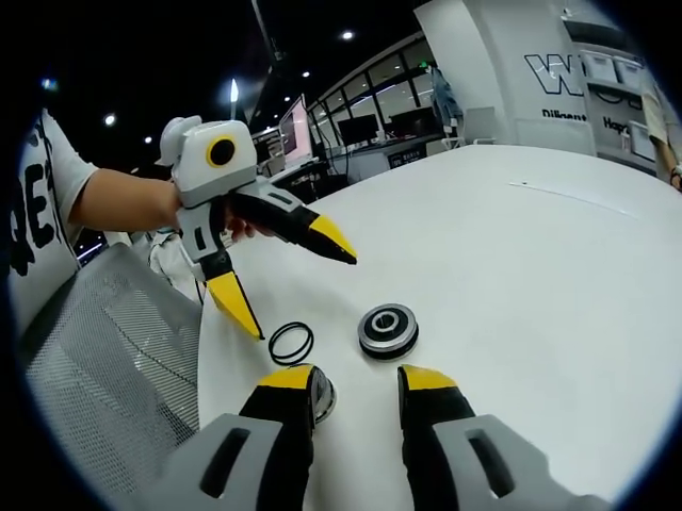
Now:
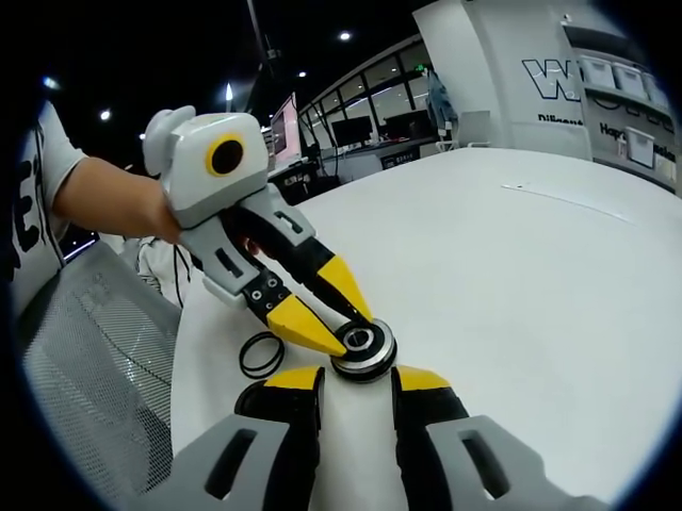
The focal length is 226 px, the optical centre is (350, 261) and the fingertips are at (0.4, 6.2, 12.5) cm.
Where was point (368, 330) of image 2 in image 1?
[393, 314]
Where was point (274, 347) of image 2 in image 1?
[303, 335]
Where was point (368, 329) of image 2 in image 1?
[393, 313]
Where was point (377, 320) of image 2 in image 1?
[400, 307]
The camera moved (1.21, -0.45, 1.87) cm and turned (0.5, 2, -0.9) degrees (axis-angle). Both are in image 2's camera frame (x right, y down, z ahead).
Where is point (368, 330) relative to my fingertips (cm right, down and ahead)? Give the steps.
Match in image 1: (393, 314)
Lens distortion: too large to triangulate
Depth by eye ≈ 13.7 cm
Right of the camera = (x - centre x) · depth / focal length = (368 - 350) · 13.7 / 226 = 1.1 cm
Down from the camera = (y - centre y) · depth / focal length = (330 - 261) · 13.7 / 226 = 4.2 cm
From the fingertips = (right, down, depth) - fingertips = (1.1, 4.2, 13.7) - (0.4, 6.2, 12.5) = (0.7, -2.0, 1.2) cm
Between the fingers? no
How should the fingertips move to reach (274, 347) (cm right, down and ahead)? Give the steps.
Match in image 1: (303, 335)
Lens distortion: too large to triangulate
Depth by eye ≈ 17.4 cm
Right of the camera ≈ -6.5 cm
Down from the camera ≈ 7.3 cm
From the fingertips = (right, down, depth) - fingertips = (-6.5, 7.3, 17.4) - (0.4, 6.2, 12.5) = (-6.9, 1.1, 4.9) cm
Between the fingers? no
